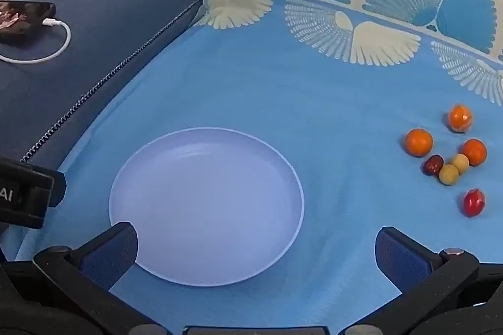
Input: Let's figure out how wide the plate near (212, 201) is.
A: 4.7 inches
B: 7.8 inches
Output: B
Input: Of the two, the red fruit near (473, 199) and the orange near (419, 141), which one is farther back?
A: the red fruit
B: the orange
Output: B
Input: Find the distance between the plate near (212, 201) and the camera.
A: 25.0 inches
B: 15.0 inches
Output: B
